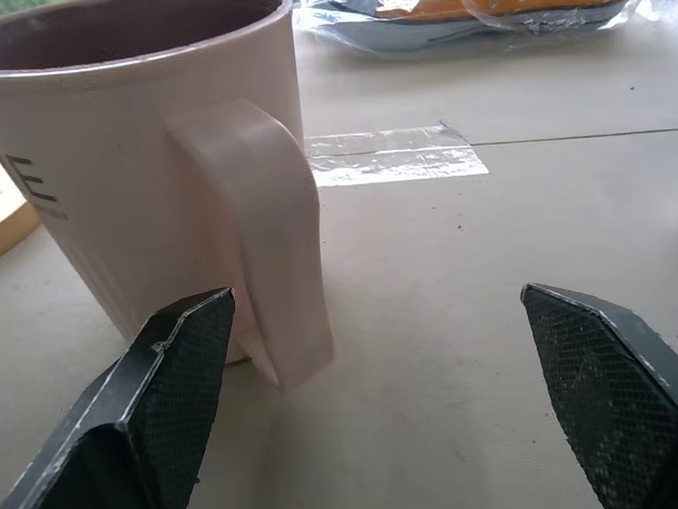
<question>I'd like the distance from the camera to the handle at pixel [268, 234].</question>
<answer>3.5 in</answer>
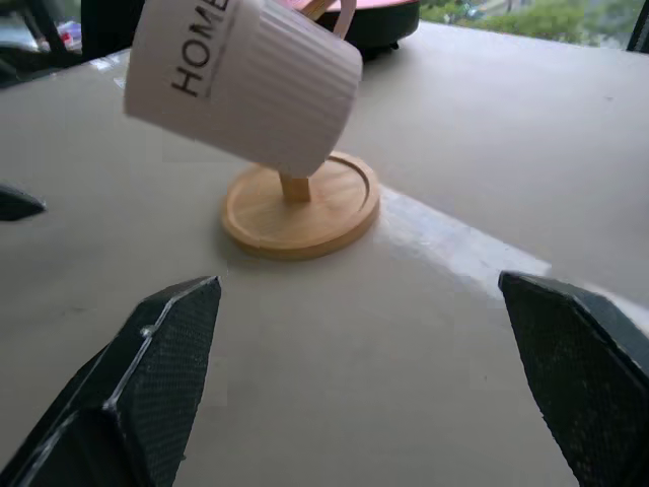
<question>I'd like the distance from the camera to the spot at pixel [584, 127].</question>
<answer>13.2 in</answer>
